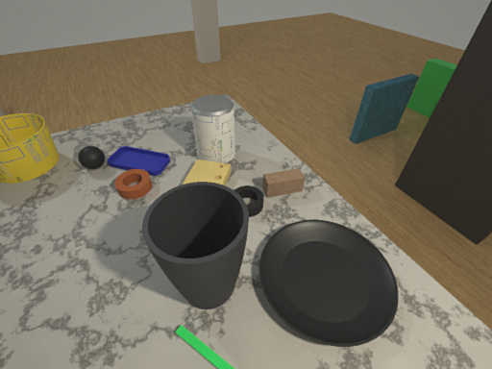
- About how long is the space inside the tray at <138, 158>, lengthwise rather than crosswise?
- About 10.5cm.
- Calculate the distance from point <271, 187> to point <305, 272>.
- About 14.3cm.
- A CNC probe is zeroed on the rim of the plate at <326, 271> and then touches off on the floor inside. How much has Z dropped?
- About 1.3cm.
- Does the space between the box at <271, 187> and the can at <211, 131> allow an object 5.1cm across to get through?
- Yes.
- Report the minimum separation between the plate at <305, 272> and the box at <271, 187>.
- About 7.1cm.
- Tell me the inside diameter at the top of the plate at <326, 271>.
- About 16.0cm.
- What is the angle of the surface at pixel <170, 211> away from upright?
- About 5 deg.
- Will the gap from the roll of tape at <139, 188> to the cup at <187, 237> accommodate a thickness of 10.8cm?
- Yes.
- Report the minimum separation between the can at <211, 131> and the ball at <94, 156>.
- About 16.9cm.
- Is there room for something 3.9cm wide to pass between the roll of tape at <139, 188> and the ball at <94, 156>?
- Yes.
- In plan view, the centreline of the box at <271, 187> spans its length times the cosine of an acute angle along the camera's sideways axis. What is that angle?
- About 14 deg.
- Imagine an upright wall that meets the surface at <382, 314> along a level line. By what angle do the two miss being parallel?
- About 60 deg.
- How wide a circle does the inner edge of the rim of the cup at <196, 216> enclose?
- About 8.8cm.
